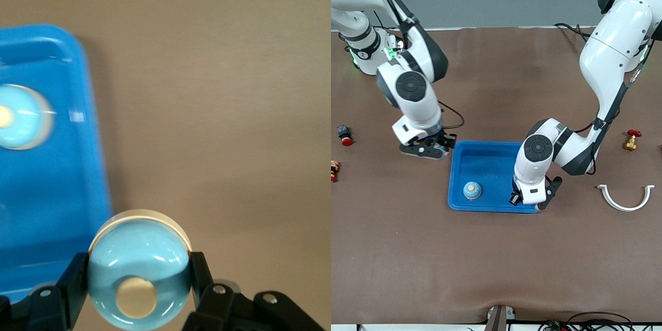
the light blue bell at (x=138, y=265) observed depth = 13 centimeters
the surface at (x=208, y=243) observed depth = 31 centimeters
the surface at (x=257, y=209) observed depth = 31 centimeters
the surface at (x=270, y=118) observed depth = 29 centimeters
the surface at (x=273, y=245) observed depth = 31 centimeters
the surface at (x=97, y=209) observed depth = 26 centimeters
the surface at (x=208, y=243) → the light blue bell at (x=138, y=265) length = 20 centimeters
